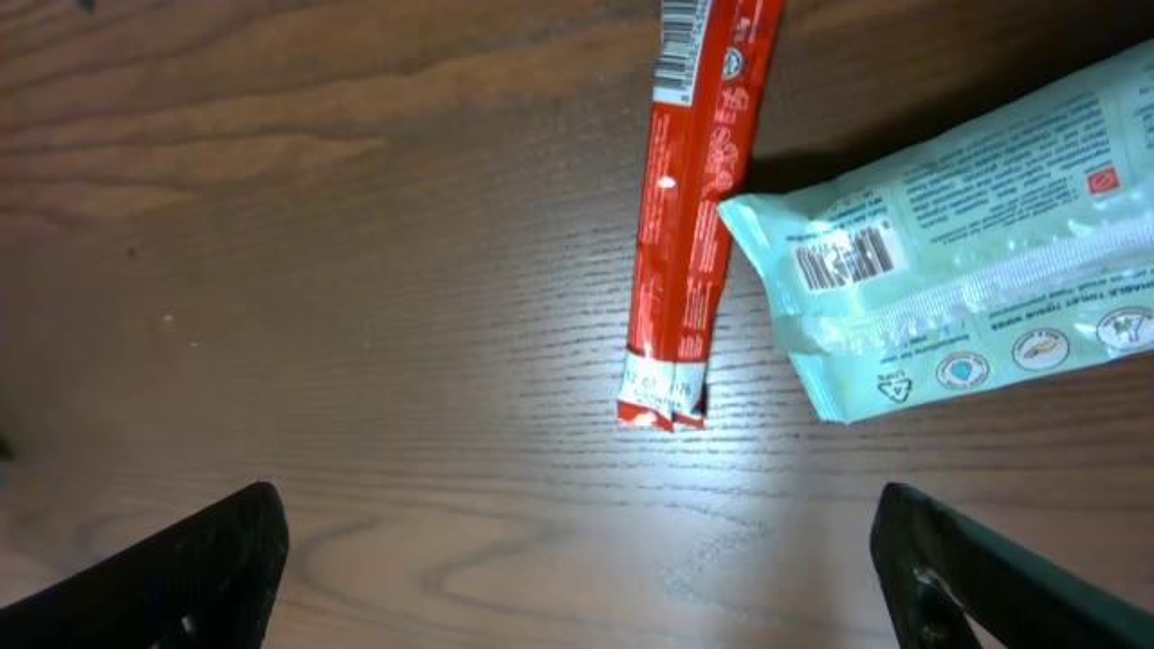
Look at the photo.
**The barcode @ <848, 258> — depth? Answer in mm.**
158 millimetres.

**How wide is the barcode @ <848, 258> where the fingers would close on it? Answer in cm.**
1.5 centimetres.

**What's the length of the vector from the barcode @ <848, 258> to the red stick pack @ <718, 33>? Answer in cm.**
7.0 centimetres.

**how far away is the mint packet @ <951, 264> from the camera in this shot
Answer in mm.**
151 millimetres.

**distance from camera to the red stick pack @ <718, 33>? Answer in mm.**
156 millimetres.

